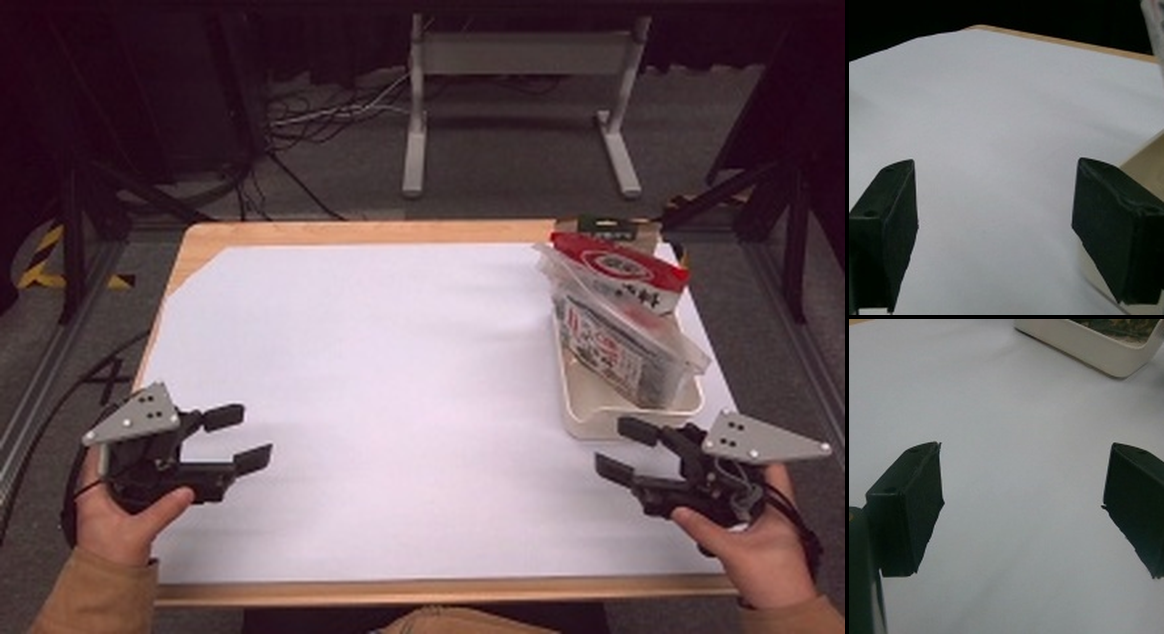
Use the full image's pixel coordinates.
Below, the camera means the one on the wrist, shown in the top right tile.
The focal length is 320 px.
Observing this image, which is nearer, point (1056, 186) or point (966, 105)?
point (1056, 186)

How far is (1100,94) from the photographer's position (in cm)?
39.9

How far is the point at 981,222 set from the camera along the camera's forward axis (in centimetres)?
24.2

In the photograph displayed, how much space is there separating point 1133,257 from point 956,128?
294 mm

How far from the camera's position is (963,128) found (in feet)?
1.148

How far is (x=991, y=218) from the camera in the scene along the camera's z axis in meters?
0.245

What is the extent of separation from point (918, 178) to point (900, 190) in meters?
0.213

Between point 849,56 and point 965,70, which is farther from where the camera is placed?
point 849,56

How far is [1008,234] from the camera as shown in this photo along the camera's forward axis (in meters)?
0.232

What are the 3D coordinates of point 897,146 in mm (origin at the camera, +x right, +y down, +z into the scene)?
(-116, -12, 327)

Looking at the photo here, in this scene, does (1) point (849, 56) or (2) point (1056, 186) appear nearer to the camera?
(2) point (1056, 186)

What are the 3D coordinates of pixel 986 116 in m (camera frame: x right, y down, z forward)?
(-0.024, -0.048, 0.371)

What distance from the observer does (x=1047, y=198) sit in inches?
10.21

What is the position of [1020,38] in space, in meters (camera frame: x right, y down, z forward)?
(0.024, -0.217, 0.586)

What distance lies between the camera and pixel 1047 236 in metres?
0.229

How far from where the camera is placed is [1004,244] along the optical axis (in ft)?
0.737

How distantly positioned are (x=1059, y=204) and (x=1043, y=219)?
0.068 ft

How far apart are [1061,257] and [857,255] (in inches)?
6.68

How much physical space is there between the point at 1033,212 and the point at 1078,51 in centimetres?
35.4

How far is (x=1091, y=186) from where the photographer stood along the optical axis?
3.59 inches

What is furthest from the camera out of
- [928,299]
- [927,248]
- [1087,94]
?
[1087,94]

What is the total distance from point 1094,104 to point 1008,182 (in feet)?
0.546

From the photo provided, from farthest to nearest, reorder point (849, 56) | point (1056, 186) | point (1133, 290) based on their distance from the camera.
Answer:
point (849, 56) > point (1056, 186) > point (1133, 290)
